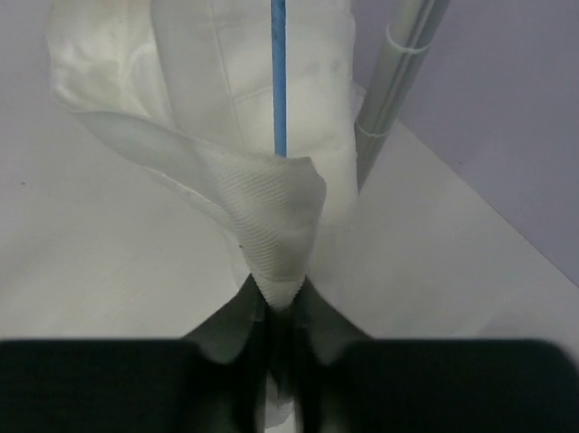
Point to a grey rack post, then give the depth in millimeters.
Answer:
(400, 67), 192 millimeters

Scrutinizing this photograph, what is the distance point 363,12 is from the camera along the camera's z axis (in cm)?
45.5

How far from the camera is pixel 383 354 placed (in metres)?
0.034

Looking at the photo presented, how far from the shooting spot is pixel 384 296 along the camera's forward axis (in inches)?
18.62

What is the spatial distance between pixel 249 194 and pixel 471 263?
45.9cm

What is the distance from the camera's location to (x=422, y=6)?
0.522 ft

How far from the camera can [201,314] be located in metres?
0.456

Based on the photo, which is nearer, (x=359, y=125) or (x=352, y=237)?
(x=359, y=125)

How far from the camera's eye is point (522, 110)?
379 mm

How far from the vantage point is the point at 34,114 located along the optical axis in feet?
1.707

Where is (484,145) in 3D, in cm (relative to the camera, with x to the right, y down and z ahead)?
(22.3, -8.1, 44.7)

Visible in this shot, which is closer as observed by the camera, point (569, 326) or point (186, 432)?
point (186, 432)

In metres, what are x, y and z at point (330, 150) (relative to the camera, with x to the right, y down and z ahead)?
(0.020, -0.033, 0.194)

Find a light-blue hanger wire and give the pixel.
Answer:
(279,67)

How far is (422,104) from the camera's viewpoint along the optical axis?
48.4 cm

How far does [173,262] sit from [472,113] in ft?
1.256

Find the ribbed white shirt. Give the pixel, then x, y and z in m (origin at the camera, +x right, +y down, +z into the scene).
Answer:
(277, 230), at (-0.003, 0.004, 0.109)

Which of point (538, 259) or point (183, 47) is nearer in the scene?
point (183, 47)

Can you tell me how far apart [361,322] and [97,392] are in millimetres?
457

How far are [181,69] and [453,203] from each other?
0.415 meters
